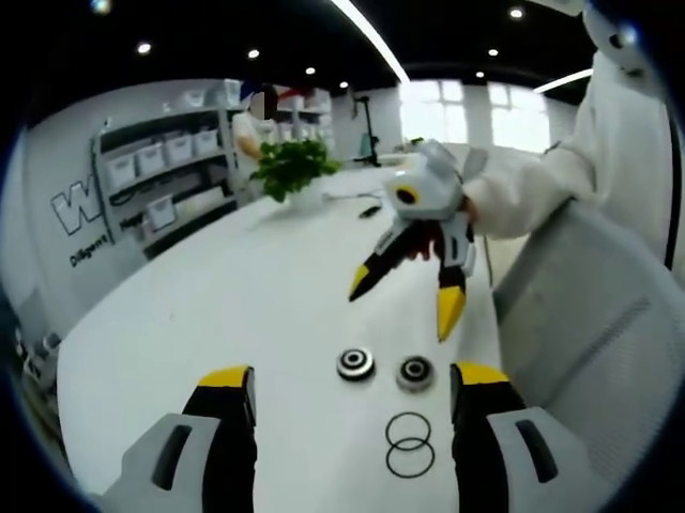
Which is the more distant of pixel (293, 388) and pixel (390, 104)? Tell me briefly.
=> Pixel (390, 104) is further away.
Camera distance of pixel (500, 227) in inches? Tell me briefly.
=> Roughly 10.3 inches from the viewpoint.
distance camera pixel (419, 285)
Use inches. Tell me briefly.
=> I'd say 14.6 inches.
Distance from camera: which is greater, pixel (488, 226) or pixel (313, 157)? Tell me briefly.
=> Pixel (313, 157) lies farther out.
What depth would a depth sensor at the camera report for pixel (478, 139) in inches? Tell me briefly.
=> 149.6 inches, roughly.
